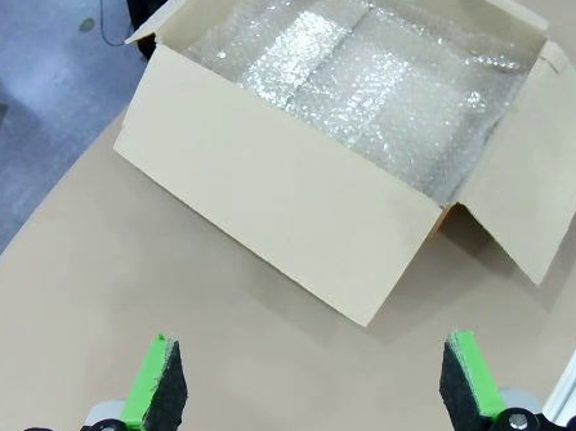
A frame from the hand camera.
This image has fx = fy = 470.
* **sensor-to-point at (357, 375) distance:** 430 millimeters.
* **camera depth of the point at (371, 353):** 436 millimeters.
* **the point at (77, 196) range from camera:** 521 millimeters.
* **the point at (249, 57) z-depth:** 560 millimeters.
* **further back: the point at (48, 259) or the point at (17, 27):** The point at (17, 27).
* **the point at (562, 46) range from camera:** 551 millimeters.
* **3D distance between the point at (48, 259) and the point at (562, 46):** 730 millimeters.
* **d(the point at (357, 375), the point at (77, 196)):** 375 millimeters.
